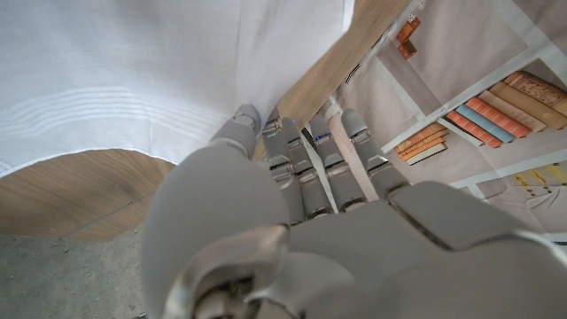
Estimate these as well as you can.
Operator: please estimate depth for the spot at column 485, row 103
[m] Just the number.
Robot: 0.373
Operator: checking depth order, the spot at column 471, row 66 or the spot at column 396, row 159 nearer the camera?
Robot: spot at column 471, row 66
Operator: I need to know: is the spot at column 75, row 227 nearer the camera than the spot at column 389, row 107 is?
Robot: Yes.
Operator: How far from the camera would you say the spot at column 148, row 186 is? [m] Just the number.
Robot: 0.417
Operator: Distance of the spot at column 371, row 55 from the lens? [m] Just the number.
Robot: 0.501
